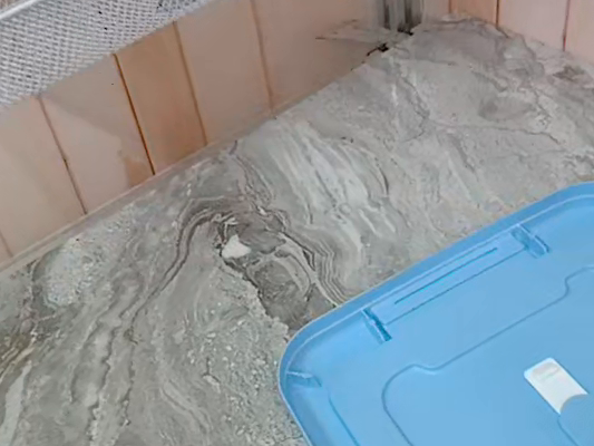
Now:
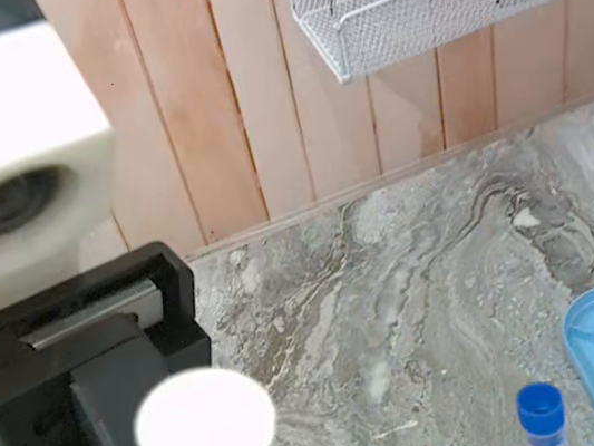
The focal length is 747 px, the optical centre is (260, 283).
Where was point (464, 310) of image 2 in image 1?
[174, 373]
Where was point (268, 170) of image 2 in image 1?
out of view
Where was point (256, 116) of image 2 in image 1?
out of view
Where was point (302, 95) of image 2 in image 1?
out of view
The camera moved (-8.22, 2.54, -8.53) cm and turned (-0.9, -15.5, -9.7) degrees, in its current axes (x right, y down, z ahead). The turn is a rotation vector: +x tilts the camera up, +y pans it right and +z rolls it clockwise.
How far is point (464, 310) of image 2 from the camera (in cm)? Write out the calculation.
In image 1: (174, 373)
Lens distortion: small
Without the rotation = (174, 373) rotated by (0.9, 15.5, 9.7) degrees = (363, 363)
Shift in x = 363 - 464 = -101 px
Pixels from centre = 363 - 260 = 103 px
Depth = (focal length · move right - pixels from centre · move ahead) / shift = (747 · (-8.22) - 103 · (-8.53)) / (-101) = (-6140.34 - (-878.59)) / (-101) = -5261.75 / (-101) = 52.1 cm
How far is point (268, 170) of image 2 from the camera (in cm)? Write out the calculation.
In image 1: out of view, so can't triangulate
Depth ≈ 70.4 cm
